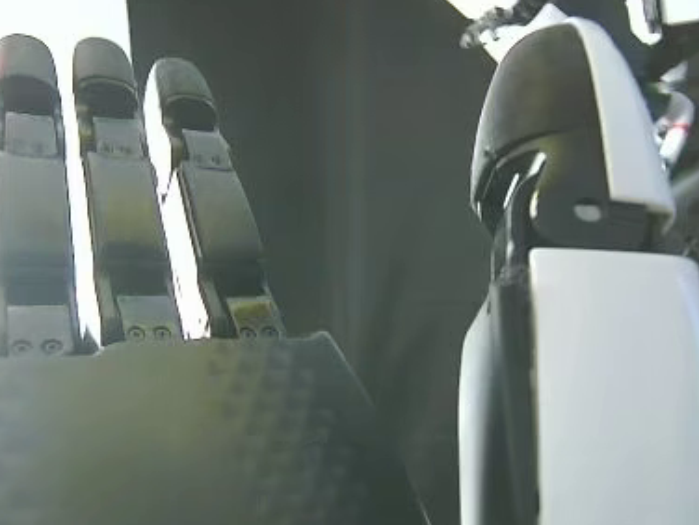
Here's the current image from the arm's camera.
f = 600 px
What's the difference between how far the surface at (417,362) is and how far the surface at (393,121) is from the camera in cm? 13 cm
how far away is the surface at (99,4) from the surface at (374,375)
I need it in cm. 66 cm
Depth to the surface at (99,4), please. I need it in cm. 48 cm
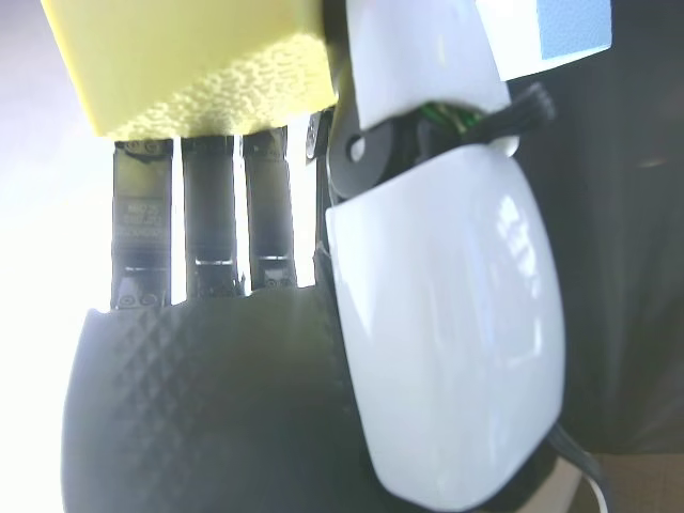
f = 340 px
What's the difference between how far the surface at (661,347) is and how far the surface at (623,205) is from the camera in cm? 9 cm
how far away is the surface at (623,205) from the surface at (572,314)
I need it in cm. 23 cm
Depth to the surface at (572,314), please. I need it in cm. 68 cm
